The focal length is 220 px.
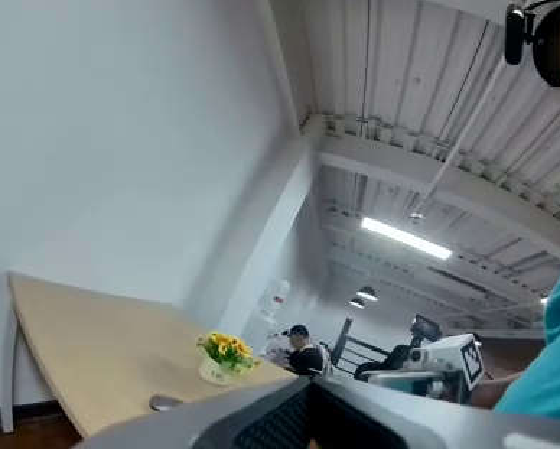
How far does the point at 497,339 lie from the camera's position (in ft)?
11.063

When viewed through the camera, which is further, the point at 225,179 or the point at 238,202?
the point at 238,202

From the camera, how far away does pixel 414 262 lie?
3558mm

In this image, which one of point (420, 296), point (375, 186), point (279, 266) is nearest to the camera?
point (375, 186)

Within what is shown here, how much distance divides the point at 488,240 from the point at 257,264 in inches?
121.26

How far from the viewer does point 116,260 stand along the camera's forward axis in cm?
95.2

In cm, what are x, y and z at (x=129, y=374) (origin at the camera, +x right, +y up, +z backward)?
(-41.8, -37.4, -43.5)

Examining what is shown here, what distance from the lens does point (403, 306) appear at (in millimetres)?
3973

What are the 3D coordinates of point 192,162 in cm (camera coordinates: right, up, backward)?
(-50.3, 37.0, -125.6)

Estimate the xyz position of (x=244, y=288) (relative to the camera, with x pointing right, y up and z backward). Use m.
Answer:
(-0.298, -0.515, -1.731)

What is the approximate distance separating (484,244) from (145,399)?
381.5cm

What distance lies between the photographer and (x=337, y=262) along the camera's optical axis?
470.8cm

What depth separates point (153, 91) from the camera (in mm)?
904

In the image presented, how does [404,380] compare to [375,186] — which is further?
[375,186]

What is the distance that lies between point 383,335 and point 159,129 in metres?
4.782

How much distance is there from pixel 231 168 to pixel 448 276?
400.5 cm

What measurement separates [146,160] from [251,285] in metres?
1.250

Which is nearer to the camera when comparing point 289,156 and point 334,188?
point 289,156

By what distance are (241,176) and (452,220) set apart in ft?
8.690

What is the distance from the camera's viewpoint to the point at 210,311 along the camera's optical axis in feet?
5.143

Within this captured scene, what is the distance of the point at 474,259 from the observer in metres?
2.748

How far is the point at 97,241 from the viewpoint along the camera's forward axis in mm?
855

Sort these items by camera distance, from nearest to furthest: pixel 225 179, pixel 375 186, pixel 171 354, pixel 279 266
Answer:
1. pixel 171 354
2. pixel 225 179
3. pixel 375 186
4. pixel 279 266
